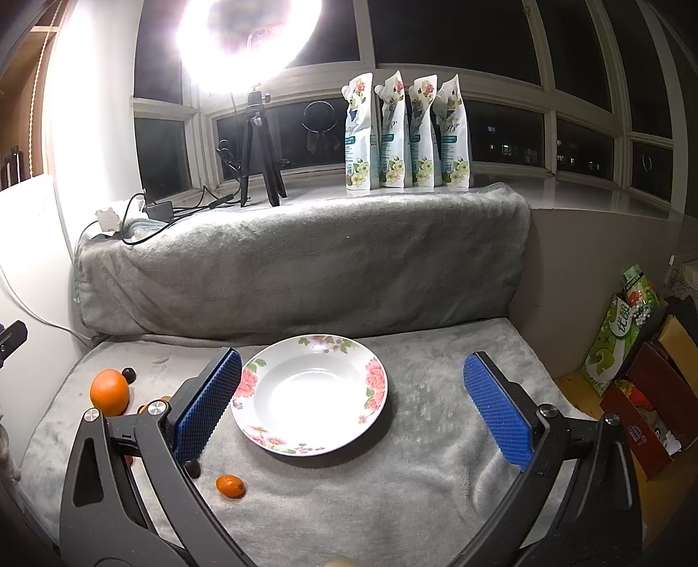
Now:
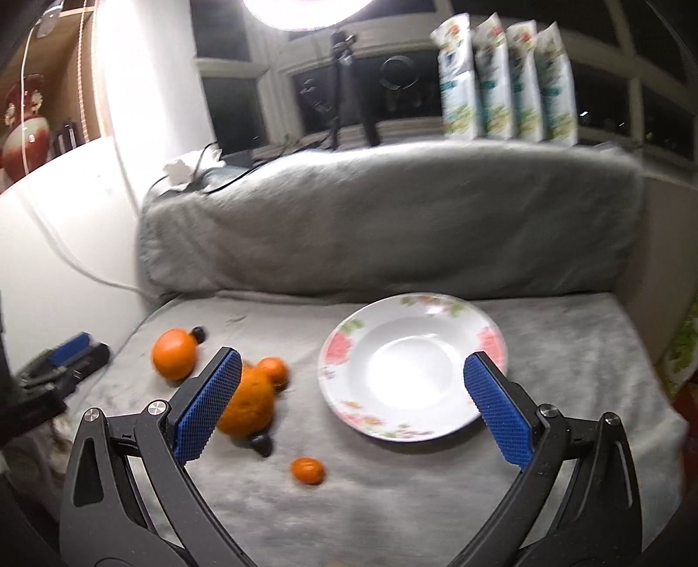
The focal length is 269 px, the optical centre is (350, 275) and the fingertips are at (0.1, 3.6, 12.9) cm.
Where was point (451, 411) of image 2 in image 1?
[339, 430]
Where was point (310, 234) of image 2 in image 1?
[219, 286]
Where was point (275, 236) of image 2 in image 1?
[189, 287]
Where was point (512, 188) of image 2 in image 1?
[391, 239]
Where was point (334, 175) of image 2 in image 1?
[237, 234]
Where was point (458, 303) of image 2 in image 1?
[346, 341]
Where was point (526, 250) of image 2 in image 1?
[410, 291]
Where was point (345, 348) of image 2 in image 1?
[251, 383]
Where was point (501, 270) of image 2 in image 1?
[387, 310]
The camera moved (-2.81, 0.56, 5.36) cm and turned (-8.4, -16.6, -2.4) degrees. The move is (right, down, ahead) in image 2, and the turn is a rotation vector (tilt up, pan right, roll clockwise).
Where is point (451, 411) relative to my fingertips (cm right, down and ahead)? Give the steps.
In image 1: (339, 430)
Lens distortion: too large to triangulate
Depth ≈ 19.4 cm
Right of the camera ≈ 8.5 cm
Down from the camera ≈ 11.4 cm
From the fingertips = (right, down, depth) − fingertips = (8.5, 11.4, 19.4) − (0.1, 3.6, 12.9) = (8.4, 7.8, 6.5) cm
Would closing now pinch that exact spot? no
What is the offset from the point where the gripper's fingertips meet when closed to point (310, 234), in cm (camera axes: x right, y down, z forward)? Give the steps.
In image 1: (219, 286)
Lens distortion: small
With the camera's turn undone = (219, 286) rotated by (8.4, 16.6, 2.4) degrees = (306, 243)
Disparity in y = 243 − 234 = 9 px, too small to triangulate
Depth ≈ 32.0 cm
Right of the camera = (x − centre x) × depth ÷ focal length = (310 − 350) × 32.0 ÷ 269 = -4.8 cm
Down from the camera = (y − centre y) × depth ÷ focal length = (234 − 275) × 32.0 ÷ 269 = -4.9 cm
From the fingertips = (right, down, depth) − fingertips = (-4.8, -4.9, 32.0) − (0.1, 3.6, 12.9) = (-4.9, -8.5, 19.1) cm
Would closing now pinch that exact spot? no
